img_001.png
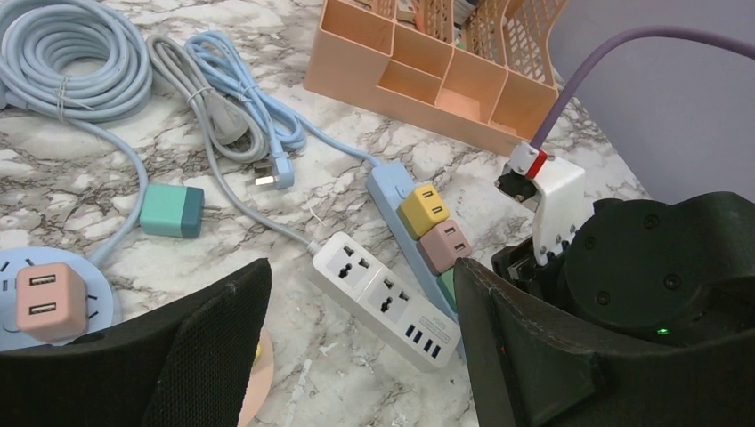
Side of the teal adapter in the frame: left.
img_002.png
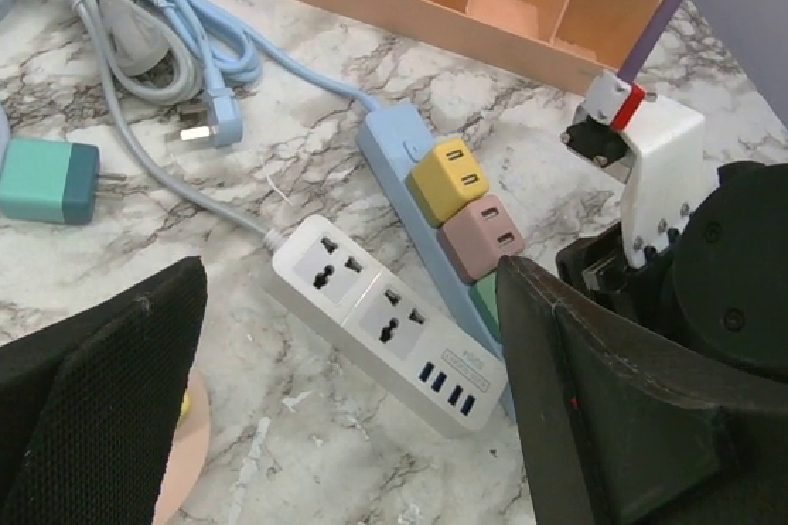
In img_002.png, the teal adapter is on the left.
